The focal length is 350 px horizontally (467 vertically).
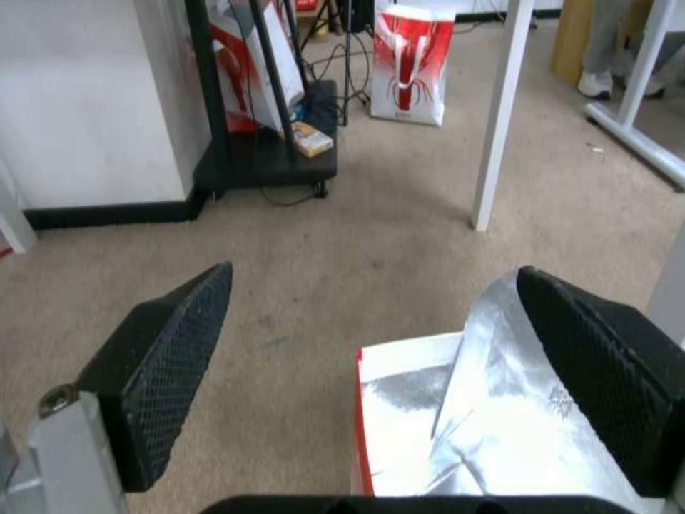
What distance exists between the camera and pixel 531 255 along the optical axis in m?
0.833

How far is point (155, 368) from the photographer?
0.240ft

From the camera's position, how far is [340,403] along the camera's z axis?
593 millimetres

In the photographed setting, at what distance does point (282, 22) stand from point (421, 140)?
1.852 feet

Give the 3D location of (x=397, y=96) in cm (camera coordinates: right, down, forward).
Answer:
(20.7, -47.2, 133.9)

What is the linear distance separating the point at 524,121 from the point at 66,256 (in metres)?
1.571

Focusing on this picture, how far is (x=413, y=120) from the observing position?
137.6 centimetres

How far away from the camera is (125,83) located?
0.798 m

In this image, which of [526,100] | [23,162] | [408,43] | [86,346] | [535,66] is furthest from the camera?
[535,66]

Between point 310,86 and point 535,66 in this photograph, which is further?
point 535,66

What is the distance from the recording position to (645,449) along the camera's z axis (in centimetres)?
7.1

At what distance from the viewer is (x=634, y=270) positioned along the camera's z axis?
778 mm

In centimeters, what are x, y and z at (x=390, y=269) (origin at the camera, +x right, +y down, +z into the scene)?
(11.0, 2.0, 82.2)

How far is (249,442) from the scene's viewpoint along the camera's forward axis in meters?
0.548

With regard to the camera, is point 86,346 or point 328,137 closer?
point 86,346

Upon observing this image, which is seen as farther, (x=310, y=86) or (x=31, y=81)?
(x=310, y=86)

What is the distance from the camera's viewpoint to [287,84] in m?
1.053

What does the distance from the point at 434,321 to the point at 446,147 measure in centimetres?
68.2

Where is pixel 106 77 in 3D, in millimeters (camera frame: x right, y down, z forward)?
(-548, -313, 789)

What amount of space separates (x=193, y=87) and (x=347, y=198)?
0.516 m

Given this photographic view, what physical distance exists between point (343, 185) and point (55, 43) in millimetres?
736

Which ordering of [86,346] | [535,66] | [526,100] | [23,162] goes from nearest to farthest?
[86,346] < [23,162] < [526,100] < [535,66]

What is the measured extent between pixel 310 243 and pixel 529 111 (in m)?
1.108
